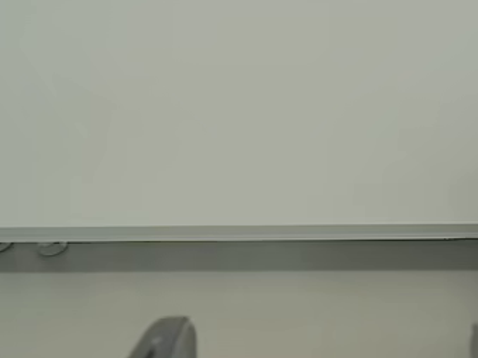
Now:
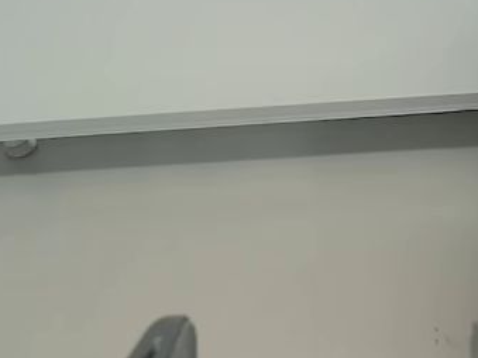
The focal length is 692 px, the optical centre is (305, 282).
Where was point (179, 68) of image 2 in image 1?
[208, 187]
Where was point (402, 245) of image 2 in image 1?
out of view
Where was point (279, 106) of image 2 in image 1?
[296, 225]
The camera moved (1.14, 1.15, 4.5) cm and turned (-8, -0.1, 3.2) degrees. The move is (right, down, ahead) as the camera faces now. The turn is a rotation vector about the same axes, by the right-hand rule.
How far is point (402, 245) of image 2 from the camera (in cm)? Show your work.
In image 1: out of view, so can't triangulate
Depth by eye ≈ 66.5 cm
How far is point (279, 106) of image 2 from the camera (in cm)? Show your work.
In image 1: (296, 225)
Lens distortion: small
With the camera's turn undone = (296, 225) rotated by (8, 0.1, -3.2) degrees = (291, 127)
Shift in y = 127 − 106 = 21 px
Pixels from centre = 127 − 282 = -155 px
Depth = (focal length × move down − pixels from centre × move ahead) / shift = (692 × 1.15 − (-155) × 4.5) / 21 = (795.8 − (-697.5)) / 21 = 1493.3 / 21 = 71.1 cm
